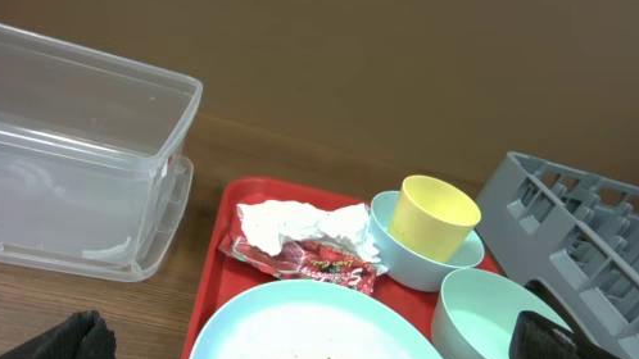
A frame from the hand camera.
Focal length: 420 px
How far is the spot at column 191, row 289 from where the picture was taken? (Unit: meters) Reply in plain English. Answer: The z-distance from the camera to the spot at column 191, row 289 is 0.318 m.
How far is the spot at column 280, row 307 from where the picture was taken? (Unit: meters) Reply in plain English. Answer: The z-distance from the camera to the spot at column 280, row 307 is 0.313 m.
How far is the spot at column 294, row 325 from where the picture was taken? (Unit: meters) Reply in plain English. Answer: The z-distance from the camera to the spot at column 294, row 325 is 0.307 m.
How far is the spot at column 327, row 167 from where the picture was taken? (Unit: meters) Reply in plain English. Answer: The z-distance from the camera to the spot at column 327, row 167 is 0.573 m.
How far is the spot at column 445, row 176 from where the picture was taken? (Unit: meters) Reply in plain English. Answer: The z-distance from the camera to the spot at column 445, row 176 is 0.669 m.
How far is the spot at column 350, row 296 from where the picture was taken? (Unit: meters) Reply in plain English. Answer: The z-distance from the camera to the spot at column 350, row 296 is 0.331 m.
